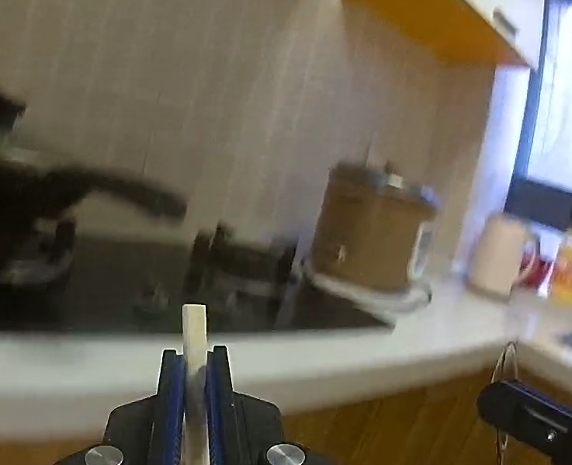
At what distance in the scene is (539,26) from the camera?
3.961 ft

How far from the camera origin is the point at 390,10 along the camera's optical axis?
1.17 meters

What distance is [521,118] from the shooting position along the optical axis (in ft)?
4.98

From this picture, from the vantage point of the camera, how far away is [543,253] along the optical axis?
147.8 centimetres

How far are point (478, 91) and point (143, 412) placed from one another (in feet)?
5.08

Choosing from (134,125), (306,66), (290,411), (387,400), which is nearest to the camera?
(290,411)

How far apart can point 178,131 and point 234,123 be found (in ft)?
0.46

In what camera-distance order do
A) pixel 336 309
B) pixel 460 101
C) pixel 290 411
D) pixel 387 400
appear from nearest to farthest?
1. pixel 290 411
2. pixel 387 400
3. pixel 336 309
4. pixel 460 101

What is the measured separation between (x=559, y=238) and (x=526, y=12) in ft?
2.44

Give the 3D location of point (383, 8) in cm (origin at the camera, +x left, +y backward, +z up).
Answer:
(-28.2, -116.7, 59.4)

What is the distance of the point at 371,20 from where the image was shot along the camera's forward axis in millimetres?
1236

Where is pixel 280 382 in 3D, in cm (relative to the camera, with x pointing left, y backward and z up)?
(0.3, -48.5, -15.6)

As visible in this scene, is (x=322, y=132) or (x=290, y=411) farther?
(x=322, y=132)

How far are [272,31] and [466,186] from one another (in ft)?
2.54

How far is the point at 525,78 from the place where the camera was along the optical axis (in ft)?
4.86

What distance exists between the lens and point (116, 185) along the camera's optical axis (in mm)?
388

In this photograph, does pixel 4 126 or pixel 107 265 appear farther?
pixel 107 265

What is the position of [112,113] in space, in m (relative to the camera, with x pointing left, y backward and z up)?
(0.333, -0.870, 0.236)

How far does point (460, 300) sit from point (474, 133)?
565 millimetres

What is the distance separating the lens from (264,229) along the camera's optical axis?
118.8cm

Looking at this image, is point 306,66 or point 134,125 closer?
point 134,125

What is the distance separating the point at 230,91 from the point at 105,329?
707mm

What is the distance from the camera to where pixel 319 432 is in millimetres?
597
